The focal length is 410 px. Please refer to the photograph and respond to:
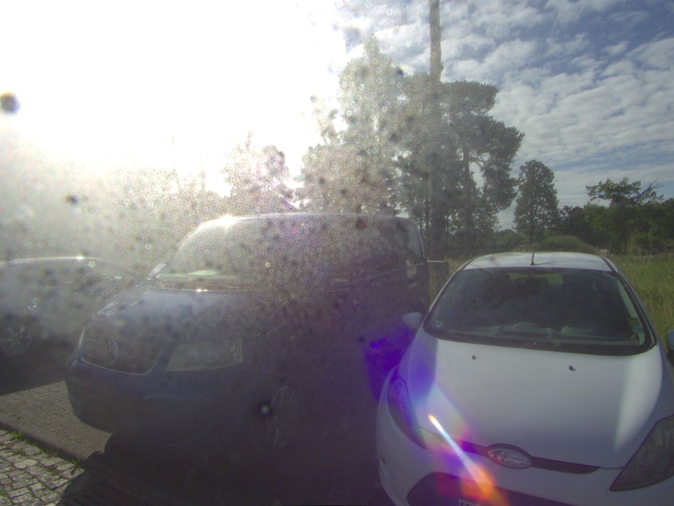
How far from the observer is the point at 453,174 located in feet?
143

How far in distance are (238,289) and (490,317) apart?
2452 millimetres

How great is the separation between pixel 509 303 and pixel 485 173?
149 feet

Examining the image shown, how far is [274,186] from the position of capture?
208 ft

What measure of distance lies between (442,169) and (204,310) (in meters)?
13.9

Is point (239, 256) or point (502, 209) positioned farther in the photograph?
point (502, 209)

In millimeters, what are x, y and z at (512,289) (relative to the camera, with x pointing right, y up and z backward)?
(1674, -331, -3997)

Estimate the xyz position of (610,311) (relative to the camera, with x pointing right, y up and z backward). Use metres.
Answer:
(2.39, -0.49, -3.67)

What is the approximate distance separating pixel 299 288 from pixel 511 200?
45366mm

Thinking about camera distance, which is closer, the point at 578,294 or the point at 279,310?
the point at 279,310

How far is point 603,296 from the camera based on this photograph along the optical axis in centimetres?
429

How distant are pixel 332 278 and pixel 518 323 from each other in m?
1.91

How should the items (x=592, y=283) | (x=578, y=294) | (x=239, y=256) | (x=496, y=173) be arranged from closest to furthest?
(x=592, y=283) → (x=578, y=294) → (x=239, y=256) → (x=496, y=173)

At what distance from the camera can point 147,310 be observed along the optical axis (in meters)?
3.07

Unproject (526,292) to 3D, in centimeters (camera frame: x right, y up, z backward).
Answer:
(212, -42, -467)

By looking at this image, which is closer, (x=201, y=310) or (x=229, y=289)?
(x=201, y=310)

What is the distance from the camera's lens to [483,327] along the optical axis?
12.8ft

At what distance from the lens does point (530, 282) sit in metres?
3.22

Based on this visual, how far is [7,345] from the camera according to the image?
20.4 ft

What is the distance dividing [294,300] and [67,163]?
77.6 ft

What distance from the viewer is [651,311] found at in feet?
8.57

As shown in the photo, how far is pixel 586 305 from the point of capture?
370cm

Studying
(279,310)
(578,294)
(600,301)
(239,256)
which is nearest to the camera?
(279,310)
